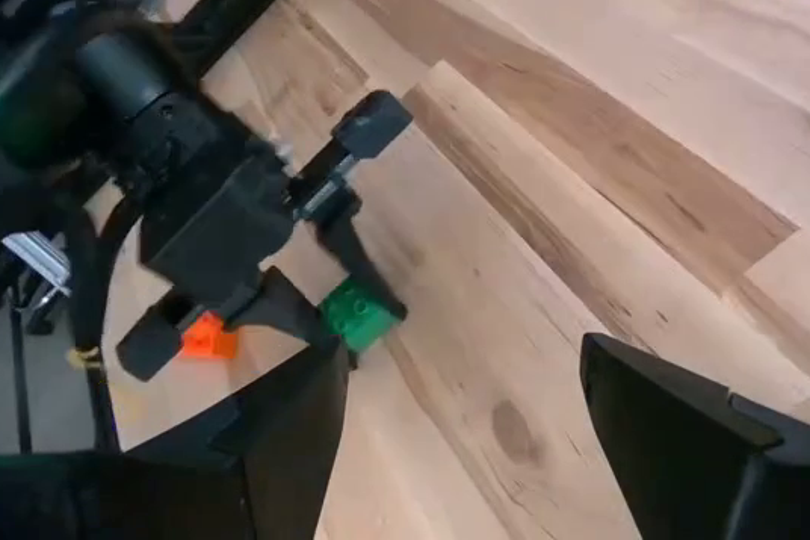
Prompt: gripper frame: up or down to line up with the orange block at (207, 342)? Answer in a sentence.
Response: To aim directly at the orange block at (207, 342), the end effector must shift, in its own frame, down.

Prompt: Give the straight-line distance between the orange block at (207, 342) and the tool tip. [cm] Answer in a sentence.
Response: The distance separating the orange block at (207, 342) from the fingertips is 27.4 cm.

